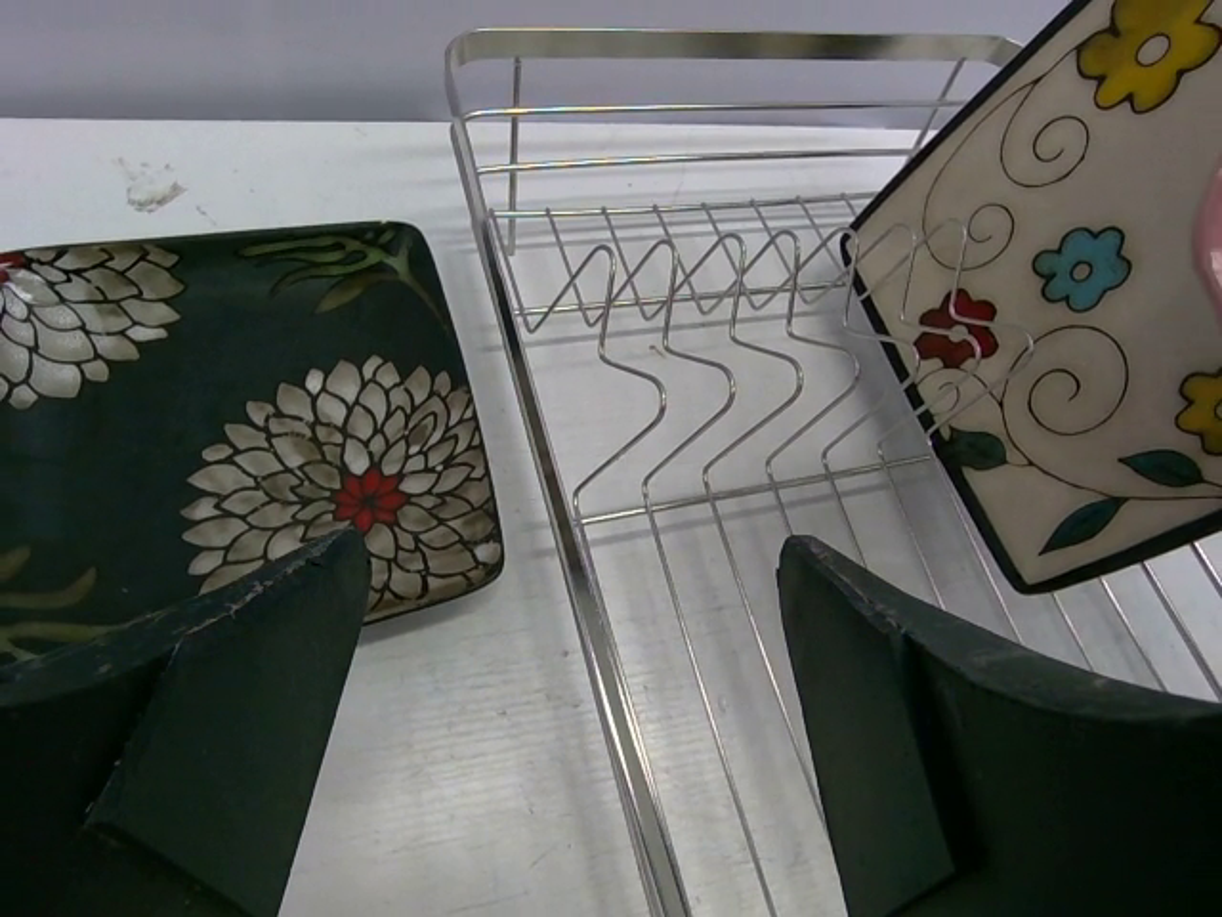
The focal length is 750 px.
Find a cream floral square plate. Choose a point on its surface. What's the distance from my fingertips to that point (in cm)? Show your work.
Where the fingertips would meet: at (569, 550), depth ≈ 14.9 cm
Cream floral square plate: at (1054, 314), depth ≈ 32.0 cm
Ahead = object depth − fingertip depth = 32.0 − 14.9 = 17.1 cm
Right of the fingertips ≈ 20.3 cm
Down from the fingertips ≈ -8.2 cm
Distance = √(ahead² + right² + down²) = √(17.1² + 20.3² + (-8.2)²) = 27.8 cm
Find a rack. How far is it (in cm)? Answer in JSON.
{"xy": [663, 268], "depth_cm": 41.6}
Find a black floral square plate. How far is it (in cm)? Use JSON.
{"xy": [222, 400], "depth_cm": 32.4}
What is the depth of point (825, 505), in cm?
36.8
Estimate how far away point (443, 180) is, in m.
0.417
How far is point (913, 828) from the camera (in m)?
0.086
